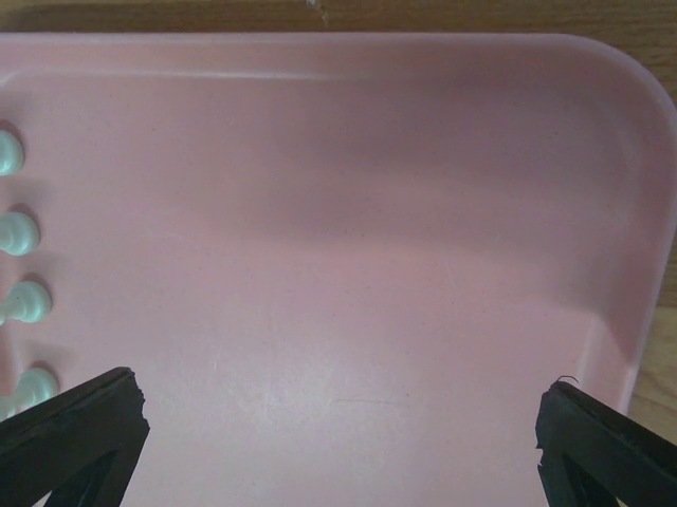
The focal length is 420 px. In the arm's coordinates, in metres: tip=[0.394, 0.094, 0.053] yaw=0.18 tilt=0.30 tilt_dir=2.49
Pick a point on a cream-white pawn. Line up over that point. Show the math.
Cream-white pawn: pixel (26, 303)
Going straight down, the gripper lands at: (369, 332)
Offset right in the image: about -0.125 m
Offset up in the image: about 0.002 m
Image right, in the arm's axes = (cos(yaw), sin(yaw)) = (cos(0.18), sin(0.18)) = (0.984, 0.179)
Image up, in the arm's axes = (-sin(yaw), cos(yaw)) = (-0.179, 0.984)
Move = offset right * image right + offset up * image up = -0.125 * (0.984, 0.179) + 0.002 * (-0.179, 0.984) = (-0.123, -0.020) m
Goal = tip + move = (0.394, 0.094) + (-0.123, -0.020) = (0.271, 0.074) m
Distance to move = sqrt((-0.123)^2 + (-0.020)^2) = 0.125 m
Lined up before the move (within 0.02 m)? 0.125 >= 0.02, so no
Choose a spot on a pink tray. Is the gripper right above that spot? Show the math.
Pink tray: pixel (344, 245)
Going straight down, the gripper lands at: (369, 332)
Offset right in the image: about -0.008 m
Offset up in the image: about 0.028 m
Image right, in the arm's axes = (cos(yaw), sin(yaw)) = (cos(0.18), sin(0.18)) = (0.984, 0.179)
Image up, in the arm's axes = (-sin(yaw), cos(yaw)) = (-0.179, 0.984)
Move = offset right * image right + offset up * image up = -0.008 * (0.984, 0.179) + 0.028 * (-0.179, 0.984) = (-0.013, 0.026) m
Goal = tip + move = (0.394, 0.094) + (-0.013, 0.026) = (0.381, 0.120) m
Distance to move = sqrt((-0.013)^2 + 0.026^2) = 0.029 m
Lined up (within 0.02 m)? 0.029 >= 0.02, so no
